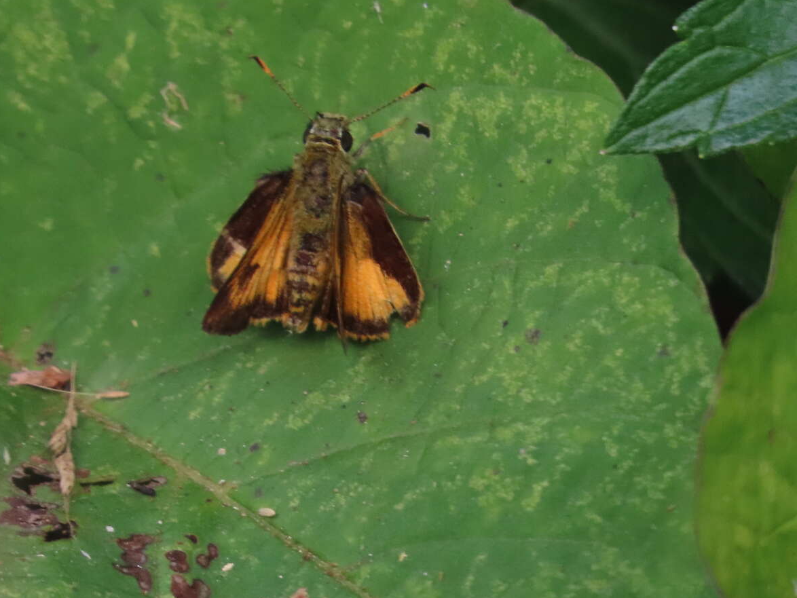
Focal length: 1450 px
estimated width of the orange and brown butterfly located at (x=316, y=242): 1.7 centimetres.
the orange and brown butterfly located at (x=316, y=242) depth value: 11.1 centimetres.
